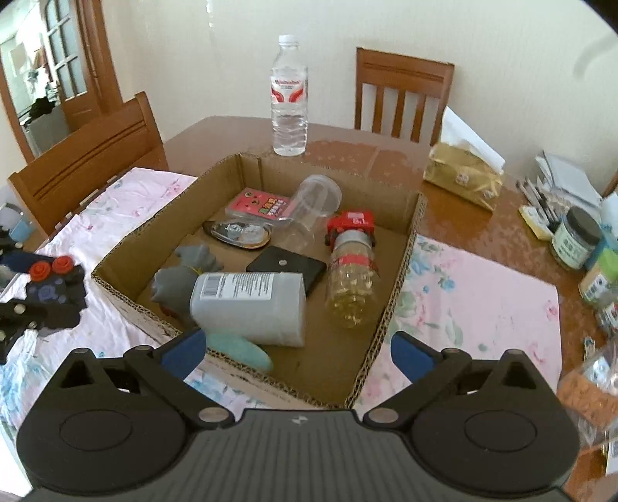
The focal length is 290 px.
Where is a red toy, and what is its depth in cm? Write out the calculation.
Position in the image: (352, 220)
Opposite edges: (326, 231), (374, 227)
Span in the image = √((374 − 326)² + (231 − 227)²) = 48 px
Actual span ≈ 5.2 cm
Depth = focal length × actual span / span in the image = 290 × 5.2 / 48 = 31.4 cm
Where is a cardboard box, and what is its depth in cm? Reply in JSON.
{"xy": [327, 372], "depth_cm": 22.6}
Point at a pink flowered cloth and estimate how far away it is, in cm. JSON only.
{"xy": [458, 299], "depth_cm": 27.8}
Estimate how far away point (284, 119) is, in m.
0.444
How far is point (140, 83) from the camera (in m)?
1.407
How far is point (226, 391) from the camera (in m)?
0.228
